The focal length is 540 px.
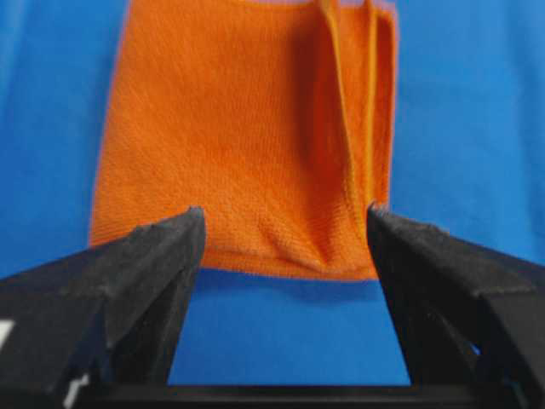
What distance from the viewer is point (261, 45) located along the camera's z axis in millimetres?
303

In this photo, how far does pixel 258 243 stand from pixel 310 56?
108 mm

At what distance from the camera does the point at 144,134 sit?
0.284 m

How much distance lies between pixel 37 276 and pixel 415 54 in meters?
0.267

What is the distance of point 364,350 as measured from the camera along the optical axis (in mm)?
256

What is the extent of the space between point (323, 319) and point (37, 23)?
9.25 inches

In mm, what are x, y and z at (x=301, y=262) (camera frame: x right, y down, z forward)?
(18, 29, 257)

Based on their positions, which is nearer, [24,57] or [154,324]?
[154,324]

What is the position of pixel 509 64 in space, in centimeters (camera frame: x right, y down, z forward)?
(13.8, -7.6, 30.2)

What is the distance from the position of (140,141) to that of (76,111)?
46mm

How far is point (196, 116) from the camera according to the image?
0.949ft

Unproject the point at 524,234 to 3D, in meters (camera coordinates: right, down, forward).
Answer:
(0.131, 0.017, 0.270)

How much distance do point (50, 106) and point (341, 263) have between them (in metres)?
0.180

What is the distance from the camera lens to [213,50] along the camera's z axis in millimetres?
303

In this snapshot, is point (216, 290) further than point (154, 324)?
Yes

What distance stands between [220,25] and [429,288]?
242 mm

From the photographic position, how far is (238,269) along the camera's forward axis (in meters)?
0.265

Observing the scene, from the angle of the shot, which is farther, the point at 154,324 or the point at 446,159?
the point at 446,159

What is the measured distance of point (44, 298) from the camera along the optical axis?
0.079 m

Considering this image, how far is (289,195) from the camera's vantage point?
0.882 ft

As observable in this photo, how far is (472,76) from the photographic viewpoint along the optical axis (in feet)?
0.983
